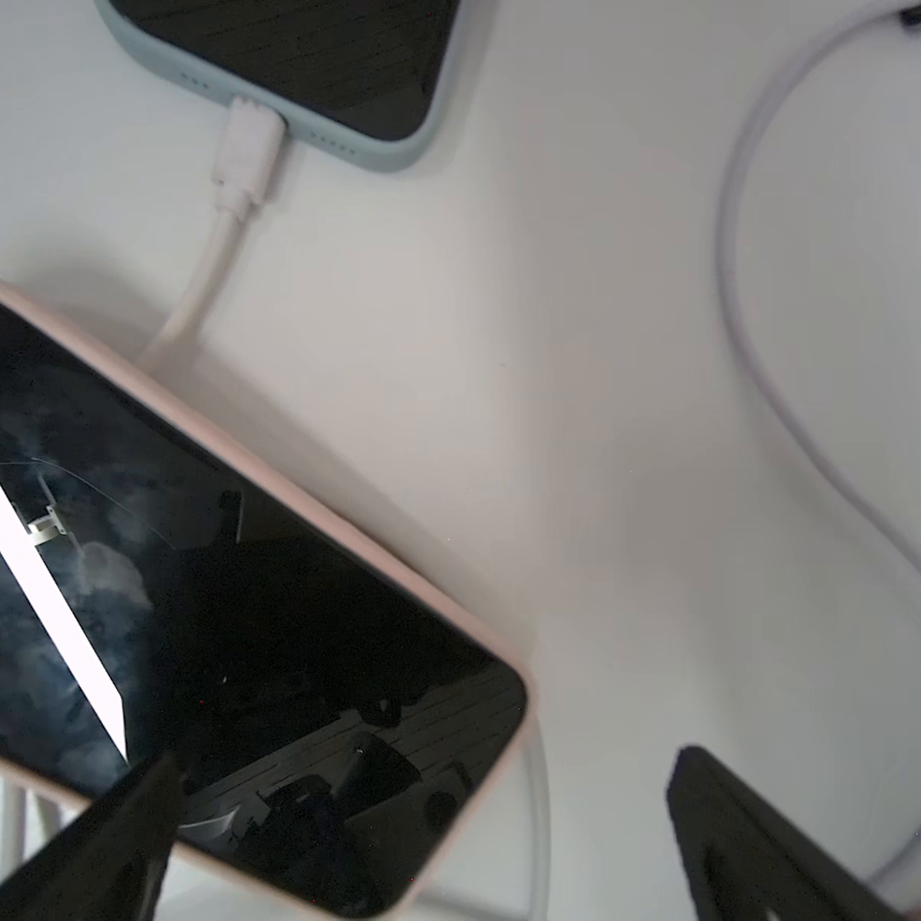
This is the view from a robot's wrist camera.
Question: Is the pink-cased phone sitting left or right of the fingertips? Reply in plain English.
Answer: That's left.

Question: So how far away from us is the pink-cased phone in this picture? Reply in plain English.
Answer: Close to 10.2 cm.

